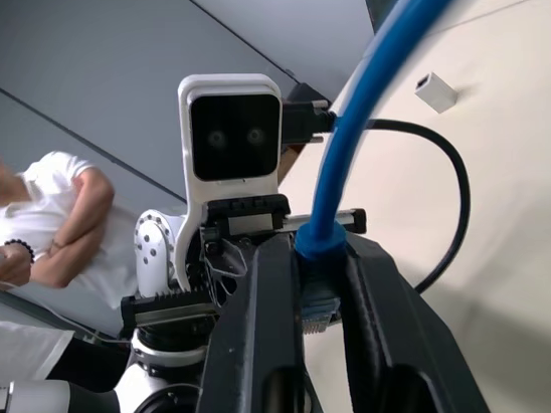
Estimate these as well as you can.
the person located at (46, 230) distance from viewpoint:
1.136 m.
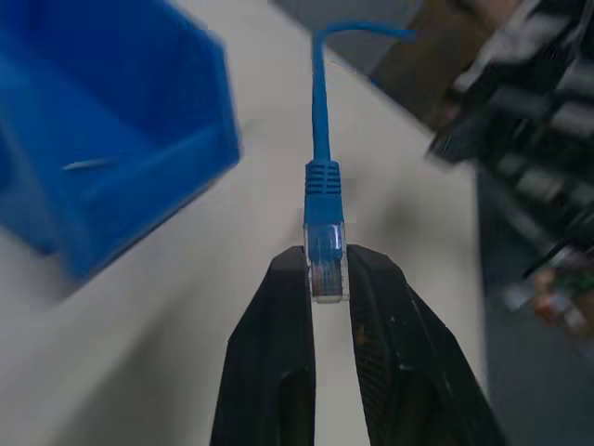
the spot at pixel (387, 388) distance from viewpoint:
0.062 m.
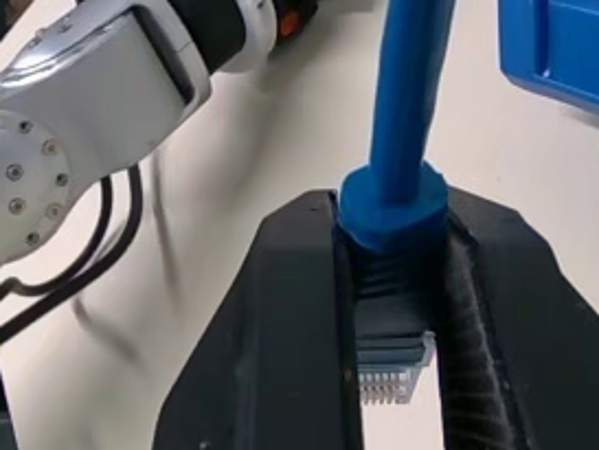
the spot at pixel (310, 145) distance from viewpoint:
0.334 m.
